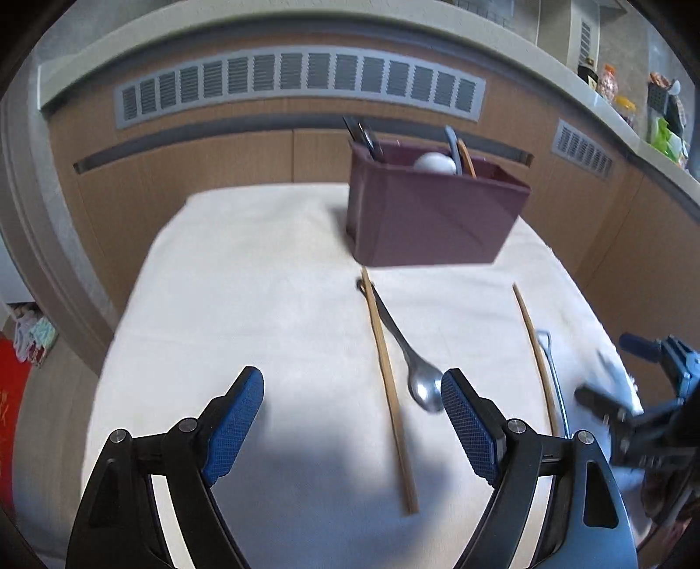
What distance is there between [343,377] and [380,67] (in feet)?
1.27

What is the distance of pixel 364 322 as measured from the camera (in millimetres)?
211

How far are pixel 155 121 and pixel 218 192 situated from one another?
0.17 meters

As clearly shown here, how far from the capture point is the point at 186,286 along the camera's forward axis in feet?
0.72

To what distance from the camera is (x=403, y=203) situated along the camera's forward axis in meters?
0.21

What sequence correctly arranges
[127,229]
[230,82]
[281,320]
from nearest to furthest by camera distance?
[281,320], [230,82], [127,229]

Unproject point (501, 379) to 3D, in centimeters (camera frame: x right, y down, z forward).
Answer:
(11.9, 6.6, 18.2)

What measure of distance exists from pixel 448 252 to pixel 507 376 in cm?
13.6

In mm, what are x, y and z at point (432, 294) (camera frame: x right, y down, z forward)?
(75, -2, 241)

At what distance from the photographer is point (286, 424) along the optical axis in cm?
14.9

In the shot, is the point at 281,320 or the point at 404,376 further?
the point at 281,320

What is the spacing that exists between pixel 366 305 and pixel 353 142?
151 mm

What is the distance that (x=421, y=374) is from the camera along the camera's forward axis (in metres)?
0.18

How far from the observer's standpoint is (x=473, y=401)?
86mm

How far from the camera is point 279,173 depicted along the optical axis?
0.37 meters

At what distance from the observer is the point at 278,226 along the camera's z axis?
29.4 cm

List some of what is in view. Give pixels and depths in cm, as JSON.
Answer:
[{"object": "metal spoon", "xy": [409, 350], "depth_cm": 19.4}, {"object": "white cloth", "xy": [263, 307], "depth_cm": 21.2}, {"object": "wooden stick", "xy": [468, 162], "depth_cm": 24.9}, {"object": "maroon holder", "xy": [431, 215], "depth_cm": 22.1}, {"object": "grey-blue handle", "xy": [453, 145], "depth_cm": 24.3}, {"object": "chopstick", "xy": [390, 390], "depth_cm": 17.2}]

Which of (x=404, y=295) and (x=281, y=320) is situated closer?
(x=281, y=320)
